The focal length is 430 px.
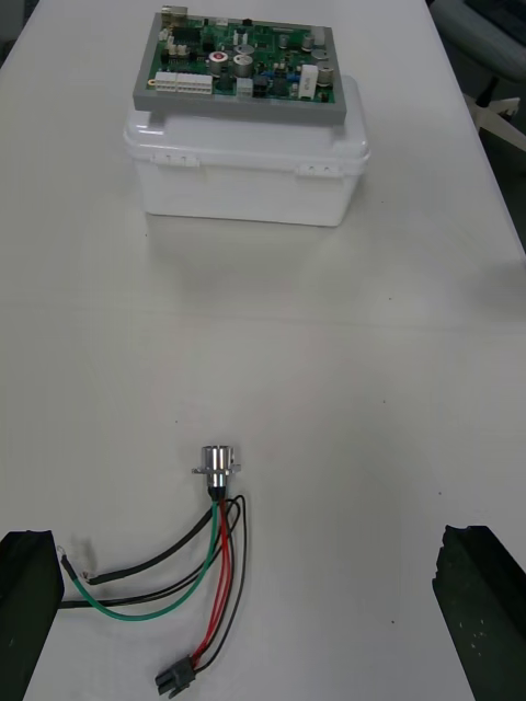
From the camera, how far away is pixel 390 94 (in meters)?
0.710

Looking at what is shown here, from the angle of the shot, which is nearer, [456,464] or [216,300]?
[456,464]

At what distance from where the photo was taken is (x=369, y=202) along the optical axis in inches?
22.44

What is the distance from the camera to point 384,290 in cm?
49.3

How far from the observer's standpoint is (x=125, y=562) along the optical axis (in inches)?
12.99

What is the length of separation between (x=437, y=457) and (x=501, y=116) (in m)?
2.034

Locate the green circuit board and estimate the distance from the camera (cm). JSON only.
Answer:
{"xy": [241, 66], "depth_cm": 40.0}

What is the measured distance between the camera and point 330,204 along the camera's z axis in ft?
1.607

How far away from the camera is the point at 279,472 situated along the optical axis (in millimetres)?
377

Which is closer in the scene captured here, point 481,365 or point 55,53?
point 481,365

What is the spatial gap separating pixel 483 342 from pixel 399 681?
1.082ft

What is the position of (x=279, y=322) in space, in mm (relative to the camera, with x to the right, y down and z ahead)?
(22, -28, 458)

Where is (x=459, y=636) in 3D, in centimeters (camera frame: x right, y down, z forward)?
(4.5, 6.5, 9.5)

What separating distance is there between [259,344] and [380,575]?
233 millimetres

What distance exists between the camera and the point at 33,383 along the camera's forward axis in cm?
40.0

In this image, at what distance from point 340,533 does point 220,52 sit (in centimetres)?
47.8

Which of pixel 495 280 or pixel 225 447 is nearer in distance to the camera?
pixel 225 447

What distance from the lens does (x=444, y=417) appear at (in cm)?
41.8
